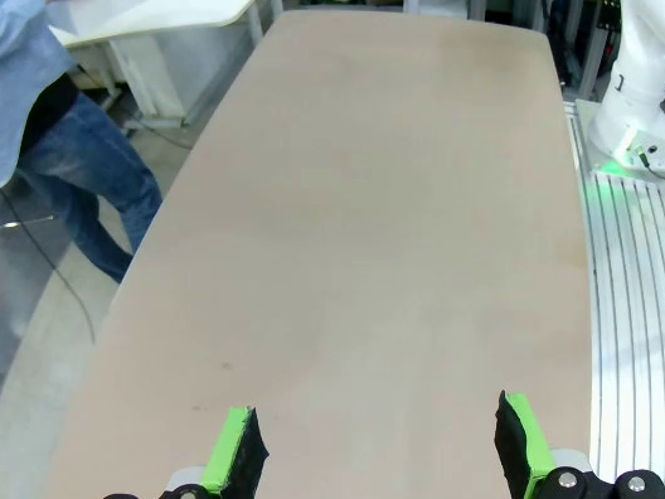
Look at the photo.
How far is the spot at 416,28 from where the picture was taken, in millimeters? around 896 millimeters
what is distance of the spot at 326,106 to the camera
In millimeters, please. around 752 millimeters
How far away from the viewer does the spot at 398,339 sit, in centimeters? around 49.8 centimeters
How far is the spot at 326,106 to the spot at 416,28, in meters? around 0.333 meters
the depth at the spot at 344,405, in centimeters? around 46.0 centimeters
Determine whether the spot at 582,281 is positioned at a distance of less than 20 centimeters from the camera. no
